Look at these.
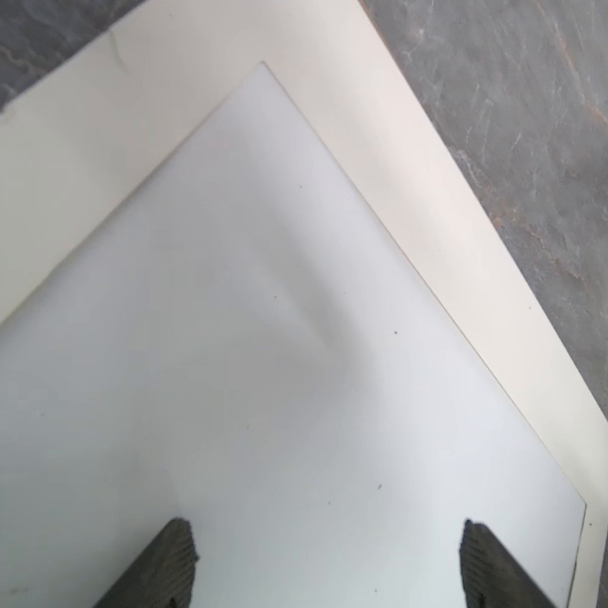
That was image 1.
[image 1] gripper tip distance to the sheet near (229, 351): 47 mm
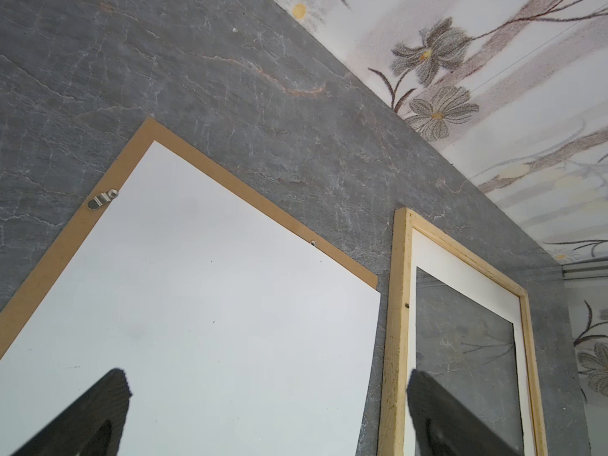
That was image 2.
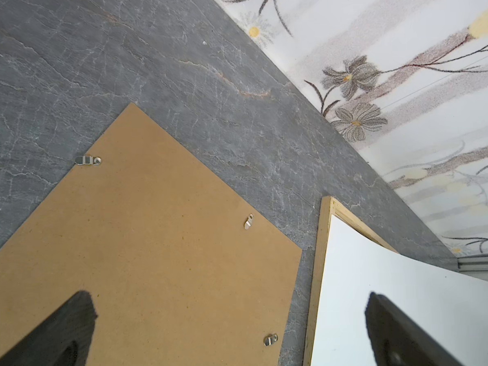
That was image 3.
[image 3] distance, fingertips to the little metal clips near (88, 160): 221 mm
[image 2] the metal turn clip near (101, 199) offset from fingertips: Left: 127 mm, up: 6 mm, forward: 140 mm
